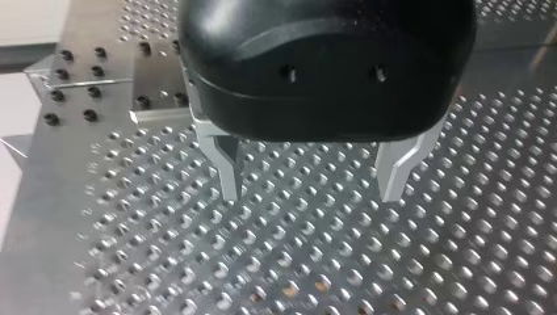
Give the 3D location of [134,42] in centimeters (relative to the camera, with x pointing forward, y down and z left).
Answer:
(39.7, -12.6, 14.7)

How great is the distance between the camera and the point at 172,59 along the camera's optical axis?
1.234 feet

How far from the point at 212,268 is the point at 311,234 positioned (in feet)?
0.22

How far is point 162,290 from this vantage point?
236mm

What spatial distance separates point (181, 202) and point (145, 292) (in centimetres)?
6.6

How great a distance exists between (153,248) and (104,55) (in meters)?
0.22

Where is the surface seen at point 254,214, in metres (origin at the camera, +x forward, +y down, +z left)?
(0.273, 0.031, 0.020)

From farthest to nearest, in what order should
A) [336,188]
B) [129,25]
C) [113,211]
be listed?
[129,25]
[336,188]
[113,211]

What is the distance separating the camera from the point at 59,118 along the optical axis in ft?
1.06

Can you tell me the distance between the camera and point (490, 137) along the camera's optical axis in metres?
0.33

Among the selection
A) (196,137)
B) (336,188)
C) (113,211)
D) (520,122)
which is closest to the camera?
(113,211)

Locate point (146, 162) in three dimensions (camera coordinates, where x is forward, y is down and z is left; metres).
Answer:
(0.299, -0.006, 0.102)

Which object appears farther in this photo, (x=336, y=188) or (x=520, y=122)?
(x=520, y=122)

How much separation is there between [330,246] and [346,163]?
0.244 feet

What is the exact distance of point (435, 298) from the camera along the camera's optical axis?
0.790 feet

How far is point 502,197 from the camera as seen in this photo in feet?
0.96

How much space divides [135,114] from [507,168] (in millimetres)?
298

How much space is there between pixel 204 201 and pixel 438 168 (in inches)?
7.01

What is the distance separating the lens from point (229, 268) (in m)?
0.25

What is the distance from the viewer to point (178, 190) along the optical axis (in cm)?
28.4

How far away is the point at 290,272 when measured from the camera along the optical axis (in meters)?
0.25

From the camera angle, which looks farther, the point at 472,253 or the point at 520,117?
the point at 520,117

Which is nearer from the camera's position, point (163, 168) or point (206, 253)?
point (206, 253)
